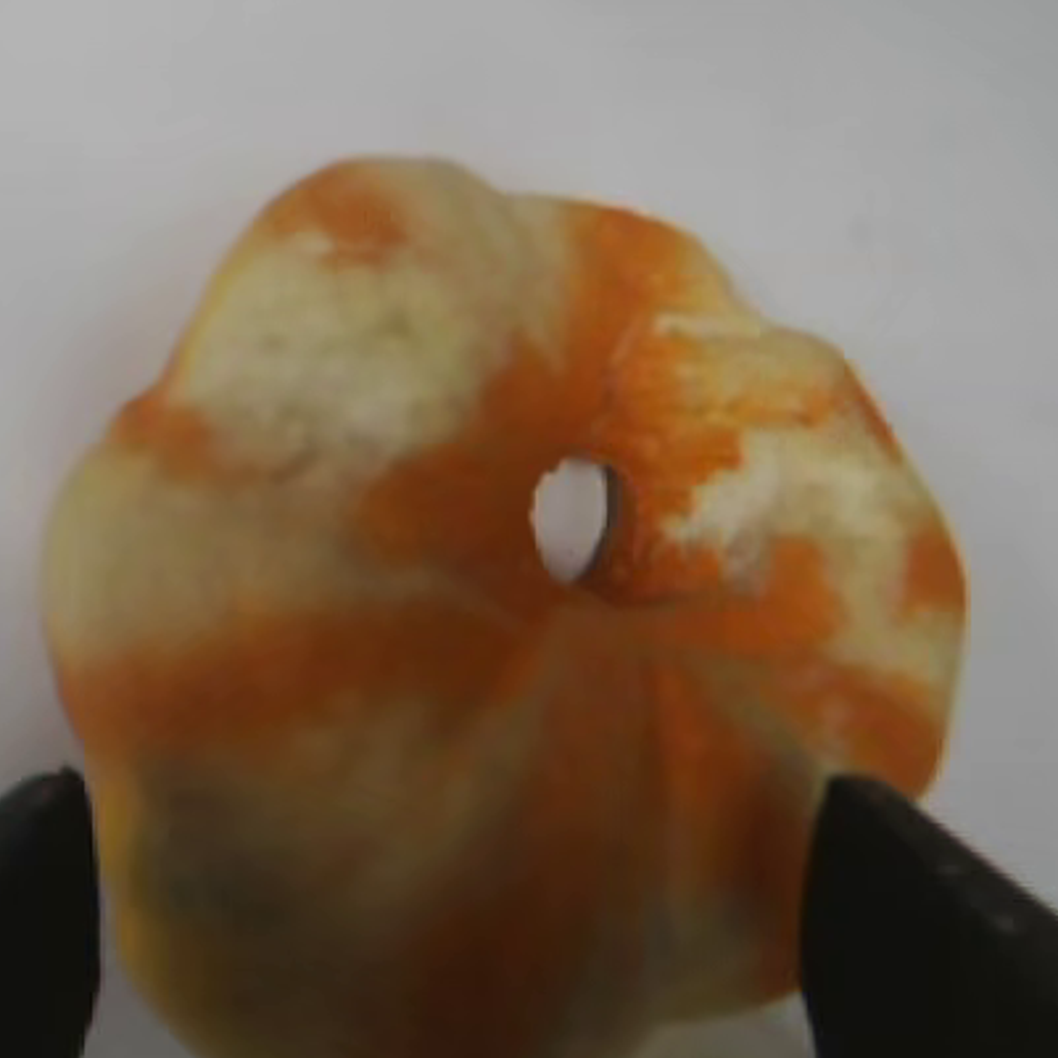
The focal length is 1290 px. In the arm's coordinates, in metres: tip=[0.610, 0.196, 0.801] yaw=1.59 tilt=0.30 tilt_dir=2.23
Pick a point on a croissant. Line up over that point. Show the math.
Croissant: at (502, 650)
Spot straight below the gripper: (453, 883)
Gap right in the picture ≈ 0.003 m
Gap up in the picture ≈ 0.023 m
Picture right, in the arm's axes = (cos(yaw), sin(yaw)) = (cos(1.59), sin(1.59)) = (-0.019, 1.000)
Picture up, in the arm's axes = (-sin(yaw), cos(yaw)) = (-1.000, -0.019)
Move = gap right × picture right + gap up × picture up = 0.003 × (-0.019, 1.000) + 0.023 × (-1.000, -0.019) = (-0.023, 0.003) m
Target = tip + move = (0.610, 0.196) + (-0.023, 0.003) = (0.587, 0.199) m
Distance to move = √((-0.023)² + 0.003²) = 0.023 m
Lined up before moving (within 0.02 m)? 0.023 ≥ 0.02, so no
